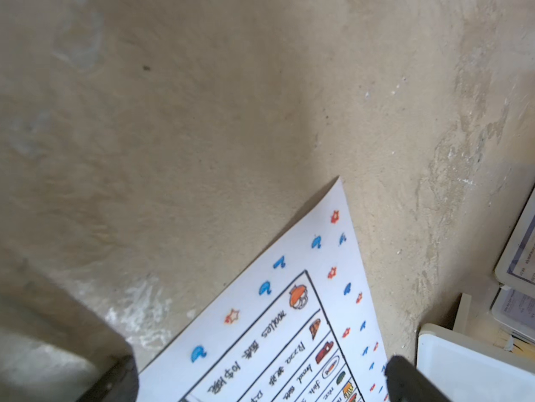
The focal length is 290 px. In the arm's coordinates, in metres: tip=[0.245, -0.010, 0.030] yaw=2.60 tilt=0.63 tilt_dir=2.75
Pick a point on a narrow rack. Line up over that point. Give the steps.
Narrow rack: at (522, 401)
Spot straight below the gripper: (225, 321)
Gap right in the image ≈ 0.220 m
Gap up in the image ≈ -0.137 m
Image right, in the arm's axes = (cos(yaw), sin(yaw)) = (cos(2.60), sin(2.60)) = (-0.857, 0.516)
Image up, in the arm's axes = (-sin(yaw), cos(yaw)) = (-0.516, -0.857)
Move = gap right × image right + gap up × image up = 0.220 × (-0.857, 0.516) + (-0.137) × (-0.516, -0.857) = (-0.118, 0.231) m
New position = tip + move = (0.245, -0.010) + (-0.118, 0.231) = (0.127, 0.221) m
Length of the move = √((-0.118)² + 0.231²) = 0.259 m
Lined up to begin with (within 0.02 m)? 0.259 ≥ 0.02, so no
